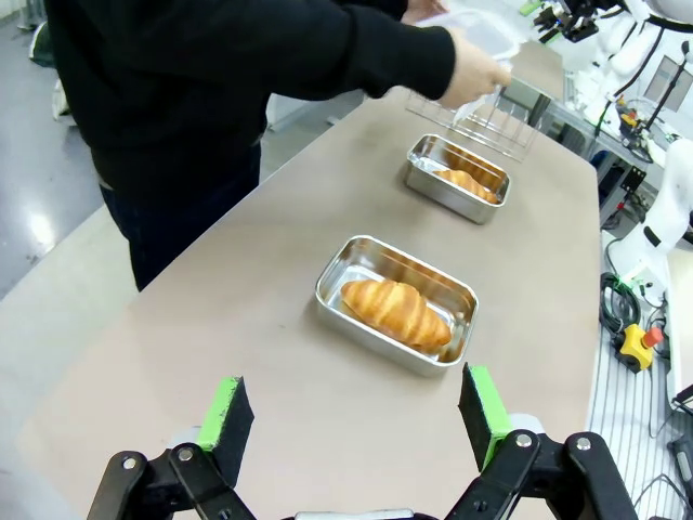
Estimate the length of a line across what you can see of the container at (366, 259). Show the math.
Actual size ≈ 12.6 cm
Edges: (375, 350), (420, 260)
Size in the image = √((420 - 375)² + (350 - 260)²) = 101 px
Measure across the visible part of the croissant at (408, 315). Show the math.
Actual size ≈ 14.6 cm
Edges: (347, 283), (451, 338)
Size in the image = √((451 - 347)² + (338 - 283)²) = 118 px
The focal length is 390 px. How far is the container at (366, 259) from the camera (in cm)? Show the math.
Depth = focal length × actual size / size in the image = 390 × 12.6 / 101 = 48.7 cm
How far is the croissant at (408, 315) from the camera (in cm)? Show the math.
Depth = focal length × actual size / size in the image = 390 × 14.6 / 118 = 48.3 cm
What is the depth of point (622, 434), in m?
0.588
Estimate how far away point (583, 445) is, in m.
0.095
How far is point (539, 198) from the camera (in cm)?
74.7
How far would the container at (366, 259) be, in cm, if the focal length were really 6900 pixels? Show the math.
Depth = focal length × actual size / size in the image = 6900 × 12.6 / 101 = 860.8 cm
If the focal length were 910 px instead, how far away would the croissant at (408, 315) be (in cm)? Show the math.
Depth = focal length × actual size / size in the image = 910 × 14.6 / 118 = 112.6 cm
